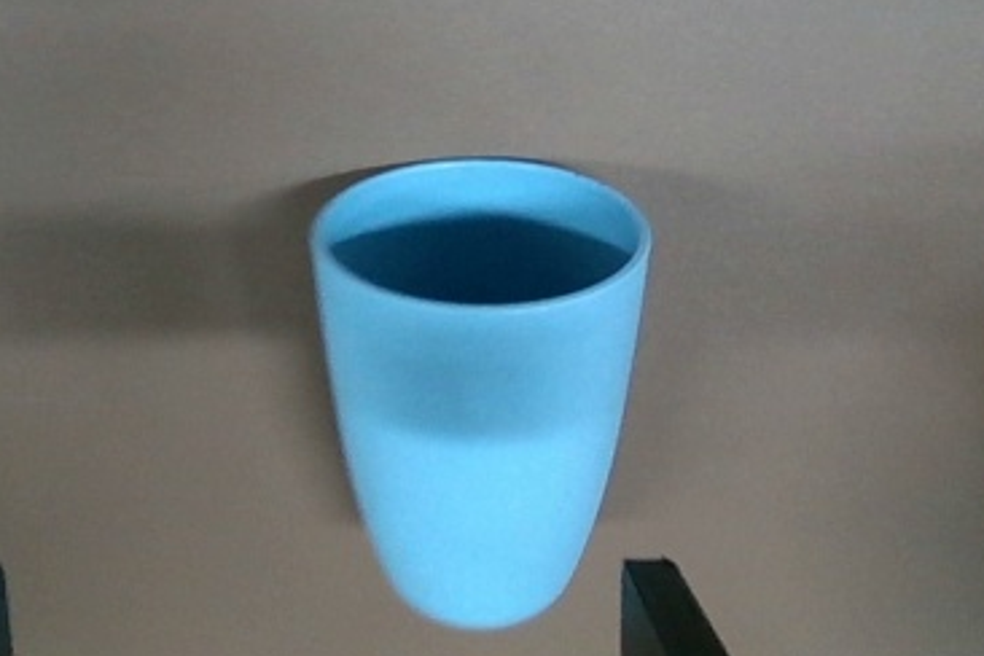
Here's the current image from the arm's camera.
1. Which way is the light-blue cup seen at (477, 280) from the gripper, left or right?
right
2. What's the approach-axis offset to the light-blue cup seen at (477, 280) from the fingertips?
12.3 centimeters
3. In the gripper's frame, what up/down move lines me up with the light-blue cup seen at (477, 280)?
2.5 centimeters up
